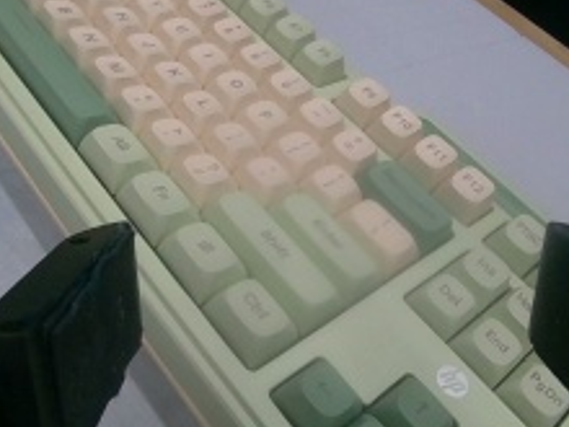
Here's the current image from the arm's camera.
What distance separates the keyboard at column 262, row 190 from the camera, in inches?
7.3 inches.
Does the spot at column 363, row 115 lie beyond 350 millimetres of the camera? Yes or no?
No.
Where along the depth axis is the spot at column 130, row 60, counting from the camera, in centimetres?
21.7 centimetres.
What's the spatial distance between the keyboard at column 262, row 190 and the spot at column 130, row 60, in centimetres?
7.8 centimetres.
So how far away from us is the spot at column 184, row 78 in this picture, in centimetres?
21.2 centimetres.
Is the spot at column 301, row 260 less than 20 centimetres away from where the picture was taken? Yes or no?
Yes.
